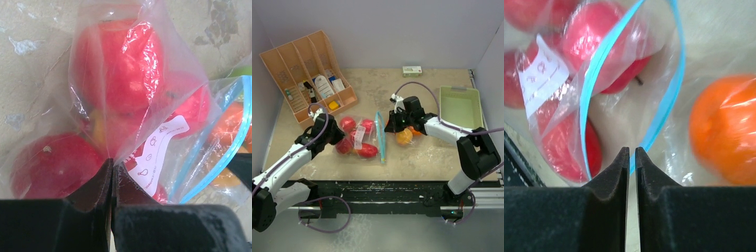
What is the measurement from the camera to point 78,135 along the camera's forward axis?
198 millimetres

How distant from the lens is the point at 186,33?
292 mm

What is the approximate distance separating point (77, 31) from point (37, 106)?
0.281 feet

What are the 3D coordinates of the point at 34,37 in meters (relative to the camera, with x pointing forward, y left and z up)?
(0.188, 0.085, 0.082)

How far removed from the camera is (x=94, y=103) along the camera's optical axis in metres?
0.185

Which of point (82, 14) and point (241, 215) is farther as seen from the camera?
point (241, 215)

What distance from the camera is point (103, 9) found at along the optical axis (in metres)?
0.212

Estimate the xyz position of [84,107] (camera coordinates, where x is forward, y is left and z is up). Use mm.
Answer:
(202, 41, 18)

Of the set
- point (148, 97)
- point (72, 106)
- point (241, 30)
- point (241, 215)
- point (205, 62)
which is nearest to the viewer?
point (148, 97)

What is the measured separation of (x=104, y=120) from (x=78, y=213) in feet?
0.441

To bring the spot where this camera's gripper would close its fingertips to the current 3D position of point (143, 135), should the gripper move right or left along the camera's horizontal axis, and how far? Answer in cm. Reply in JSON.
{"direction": "right", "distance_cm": 2.3}

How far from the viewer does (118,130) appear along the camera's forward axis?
0.170 meters

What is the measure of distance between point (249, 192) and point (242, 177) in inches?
13.83

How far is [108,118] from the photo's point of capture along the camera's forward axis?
0.172 metres

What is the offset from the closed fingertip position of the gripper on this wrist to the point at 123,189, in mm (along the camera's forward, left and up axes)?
(-57, -7, -2)

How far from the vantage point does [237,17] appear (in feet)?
1.145

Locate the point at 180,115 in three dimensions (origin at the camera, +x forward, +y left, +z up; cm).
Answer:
(19.4, -5.2, 1.0)

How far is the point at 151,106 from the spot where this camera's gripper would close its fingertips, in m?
0.059

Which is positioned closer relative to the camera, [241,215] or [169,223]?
[169,223]

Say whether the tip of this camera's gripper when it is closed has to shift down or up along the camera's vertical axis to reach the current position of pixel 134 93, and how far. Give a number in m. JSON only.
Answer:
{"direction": "up", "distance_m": 0.053}

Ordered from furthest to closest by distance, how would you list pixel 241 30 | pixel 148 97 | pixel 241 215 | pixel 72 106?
pixel 241 215
pixel 241 30
pixel 72 106
pixel 148 97

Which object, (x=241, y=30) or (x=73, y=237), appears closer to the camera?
(x=73, y=237)

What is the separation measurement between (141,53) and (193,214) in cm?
15.7

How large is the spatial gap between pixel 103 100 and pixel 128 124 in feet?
0.098

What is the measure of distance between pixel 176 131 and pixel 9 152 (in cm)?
16.3

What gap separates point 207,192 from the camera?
422 millimetres

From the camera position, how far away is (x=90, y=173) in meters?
0.165
